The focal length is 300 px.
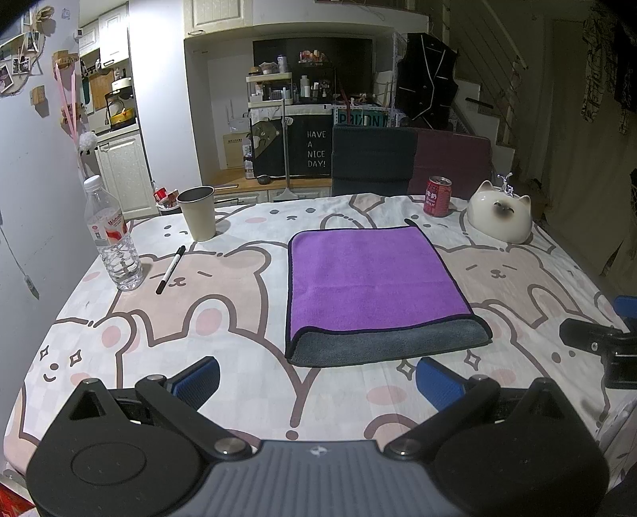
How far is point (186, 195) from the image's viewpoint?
579 millimetres

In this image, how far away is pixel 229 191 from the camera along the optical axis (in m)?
2.141

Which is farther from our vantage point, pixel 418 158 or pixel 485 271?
pixel 418 158

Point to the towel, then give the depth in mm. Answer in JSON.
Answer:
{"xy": [375, 286], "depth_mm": 484}

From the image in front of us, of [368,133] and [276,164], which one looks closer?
[368,133]

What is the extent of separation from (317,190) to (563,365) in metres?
2.042

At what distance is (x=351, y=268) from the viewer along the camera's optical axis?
519 millimetres

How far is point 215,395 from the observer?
1.106 feet

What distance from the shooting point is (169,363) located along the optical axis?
37.0 centimetres

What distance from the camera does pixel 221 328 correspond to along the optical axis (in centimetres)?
42.0

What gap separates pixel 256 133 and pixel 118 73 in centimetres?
149.4

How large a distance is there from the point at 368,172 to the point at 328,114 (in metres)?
0.938

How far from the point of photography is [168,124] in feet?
5.631

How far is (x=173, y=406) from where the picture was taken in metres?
0.074

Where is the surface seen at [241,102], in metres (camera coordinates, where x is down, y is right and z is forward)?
(-1.621, -0.649, 2.118)

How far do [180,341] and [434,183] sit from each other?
0.629 meters

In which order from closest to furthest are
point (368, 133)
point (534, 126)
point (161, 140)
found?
point (368, 133) → point (161, 140) → point (534, 126)

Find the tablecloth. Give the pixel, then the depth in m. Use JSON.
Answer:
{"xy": [223, 286], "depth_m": 0.494}

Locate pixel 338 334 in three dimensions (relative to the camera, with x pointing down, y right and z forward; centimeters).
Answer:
(5.9, 2.9, 40.2)
